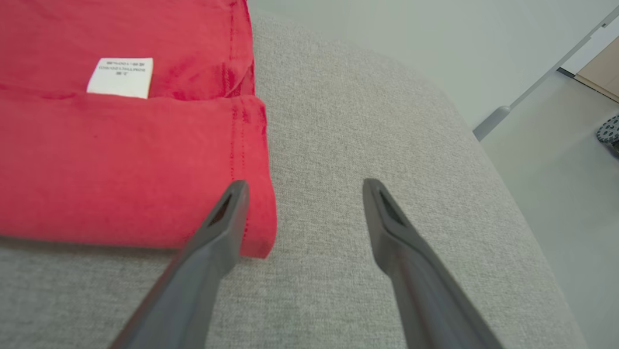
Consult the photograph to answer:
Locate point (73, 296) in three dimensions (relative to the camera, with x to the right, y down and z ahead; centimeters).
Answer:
(-8.4, 4.4, 9.7)

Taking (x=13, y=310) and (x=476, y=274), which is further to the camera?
(x=476, y=274)

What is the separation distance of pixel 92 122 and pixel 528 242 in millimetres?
317

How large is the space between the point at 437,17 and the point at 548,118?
155.4 centimetres

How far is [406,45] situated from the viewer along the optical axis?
0.65m

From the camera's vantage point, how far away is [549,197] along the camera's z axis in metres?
1.18

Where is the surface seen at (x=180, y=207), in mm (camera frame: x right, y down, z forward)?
(-50, 13, 110)

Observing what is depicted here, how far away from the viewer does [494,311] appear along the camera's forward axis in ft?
0.59

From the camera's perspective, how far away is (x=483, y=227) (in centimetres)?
22.6

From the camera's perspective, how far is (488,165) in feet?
1.01

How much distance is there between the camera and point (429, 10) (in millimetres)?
596

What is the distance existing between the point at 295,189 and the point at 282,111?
65mm

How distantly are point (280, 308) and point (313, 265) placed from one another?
2.7 centimetres

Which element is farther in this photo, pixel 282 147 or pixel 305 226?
pixel 282 147

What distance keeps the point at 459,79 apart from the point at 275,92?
68.3 centimetres

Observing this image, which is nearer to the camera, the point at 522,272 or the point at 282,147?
the point at 282,147

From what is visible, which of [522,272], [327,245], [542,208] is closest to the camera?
[327,245]

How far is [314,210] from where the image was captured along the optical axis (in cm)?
16.3

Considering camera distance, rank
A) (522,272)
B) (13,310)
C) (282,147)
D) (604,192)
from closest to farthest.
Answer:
1. (13,310)
2. (282,147)
3. (522,272)
4. (604,192)

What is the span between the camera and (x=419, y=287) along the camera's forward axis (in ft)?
0.23

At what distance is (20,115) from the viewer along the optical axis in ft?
0.36

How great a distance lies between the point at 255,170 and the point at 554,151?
1827 millimetres

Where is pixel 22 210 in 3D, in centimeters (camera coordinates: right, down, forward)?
(-9.9, 1.2, 9.1)
